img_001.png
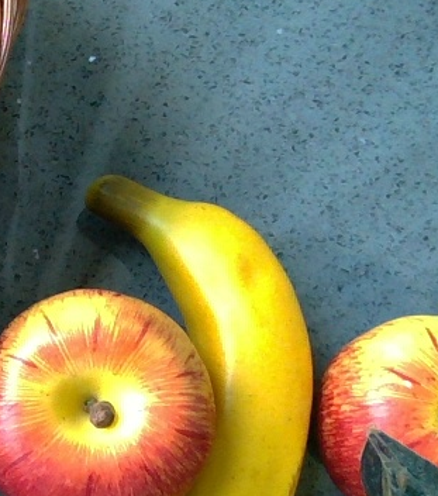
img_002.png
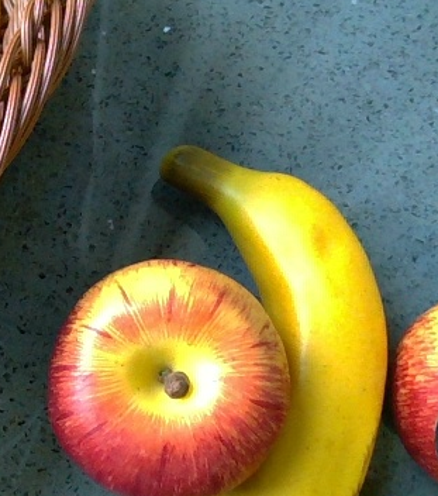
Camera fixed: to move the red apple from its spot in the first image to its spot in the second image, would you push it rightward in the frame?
yes

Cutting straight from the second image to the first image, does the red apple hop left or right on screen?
left

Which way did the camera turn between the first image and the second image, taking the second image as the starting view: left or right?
right

